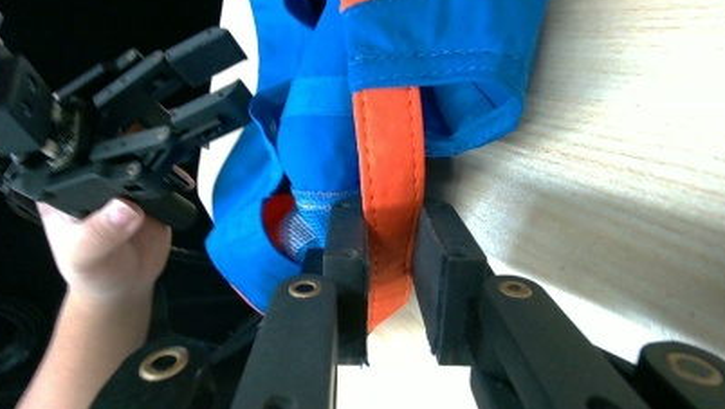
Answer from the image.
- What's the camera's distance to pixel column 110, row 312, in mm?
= 276
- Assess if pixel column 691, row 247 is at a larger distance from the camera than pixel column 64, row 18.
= no
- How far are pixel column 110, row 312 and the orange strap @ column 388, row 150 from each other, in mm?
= 278
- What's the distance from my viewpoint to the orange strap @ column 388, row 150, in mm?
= 90
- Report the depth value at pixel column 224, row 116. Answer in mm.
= 200
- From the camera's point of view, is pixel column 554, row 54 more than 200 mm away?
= no
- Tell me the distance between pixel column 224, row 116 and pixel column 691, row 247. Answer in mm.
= 191
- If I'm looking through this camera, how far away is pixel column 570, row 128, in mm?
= 99
